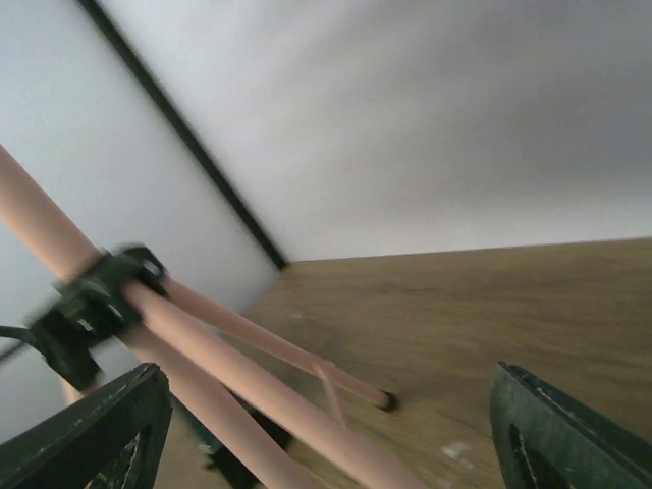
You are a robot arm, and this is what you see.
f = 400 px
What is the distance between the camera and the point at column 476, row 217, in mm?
Roughly 538 millimetres
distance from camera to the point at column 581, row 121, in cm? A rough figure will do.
Roughly 38 centimetres
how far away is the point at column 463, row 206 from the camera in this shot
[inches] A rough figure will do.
Roughly 21 inches
